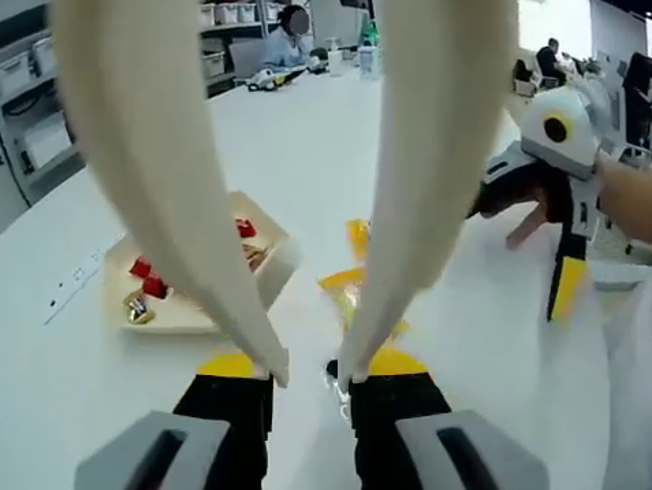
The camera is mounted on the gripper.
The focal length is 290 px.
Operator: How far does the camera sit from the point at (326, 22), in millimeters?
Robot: 3429 mm.
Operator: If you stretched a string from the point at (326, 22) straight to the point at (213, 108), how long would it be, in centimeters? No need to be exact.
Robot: 385 cm.
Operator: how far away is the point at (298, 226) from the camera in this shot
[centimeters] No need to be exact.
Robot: 33 cm.
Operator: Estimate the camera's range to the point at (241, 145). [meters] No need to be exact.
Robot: 0.55 m.
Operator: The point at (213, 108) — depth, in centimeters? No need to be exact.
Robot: 89 cm.
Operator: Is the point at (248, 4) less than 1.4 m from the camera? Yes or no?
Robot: No.
